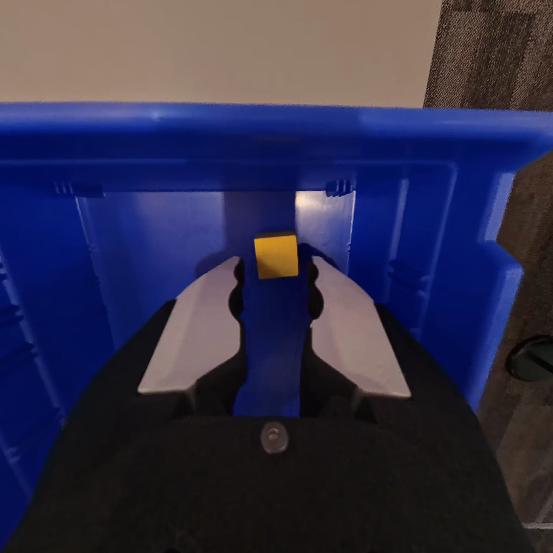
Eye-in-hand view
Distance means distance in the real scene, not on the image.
> What's the spatial distance between pixel (85, 319) and pixel (459, 363)?
21.0cm
> What's the spatial distance between the small yellow cube at (276, 258) and pixel (454, 229)?
8.5cm
> What's the spatial distance between pixel (279, 130) and the blue box at (270, 134)?
0.3cm
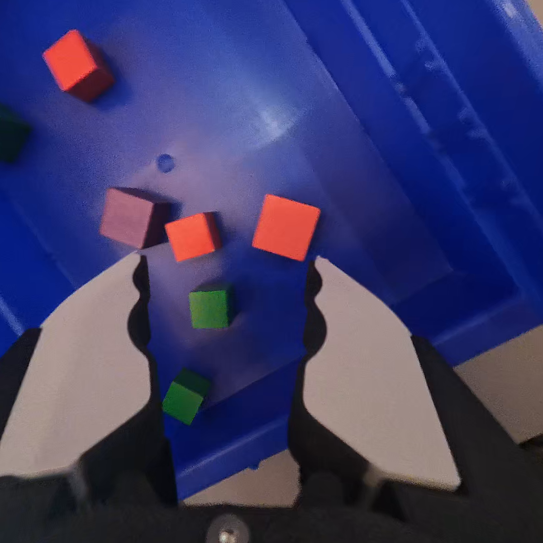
> What's the spatial distance between the bigger-looking orange cube at (287, 226) and the blue box at (384, 49)?
7.4cm
> What's the spatial distance between the small orange cube at (192, 235) and the small green cube at (210, 307)?
3.8cm
> What's the spatial distance between pixel (512, 86) and pixel (415, 216)?
9.5cm
